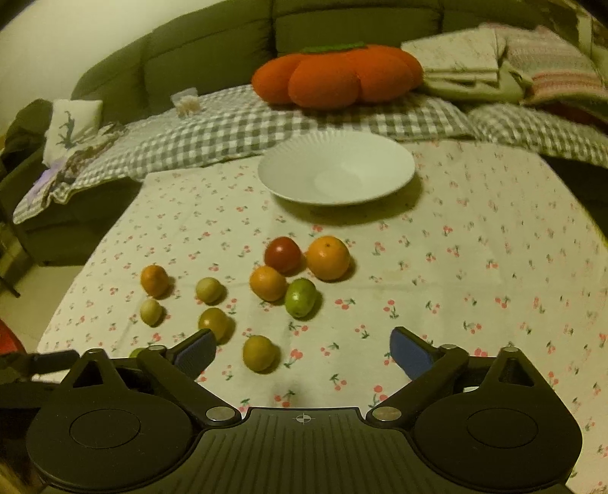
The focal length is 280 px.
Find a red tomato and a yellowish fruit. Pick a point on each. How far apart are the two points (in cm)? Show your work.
Red tomato: at (284, 254), depth ≈ 27.4 cm
Yellowish fruit: at (258, 349), depth ≈ 21.1 cm
Difference in the image plane ≈ 7.6 cm
Depth difference = 27.4 − 21.1 = 6.3 cm
Distance = √(difference in the image plane² + depth difference²) = √(7.6² + 6.3²) = 9.9 cm
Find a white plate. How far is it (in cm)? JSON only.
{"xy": [332, 167], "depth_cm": 41.2}
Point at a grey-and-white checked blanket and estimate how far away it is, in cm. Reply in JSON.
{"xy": [237, 125], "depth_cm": 49.9}
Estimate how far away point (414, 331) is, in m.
0.22
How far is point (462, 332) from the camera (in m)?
0.21
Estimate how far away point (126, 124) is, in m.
0.95
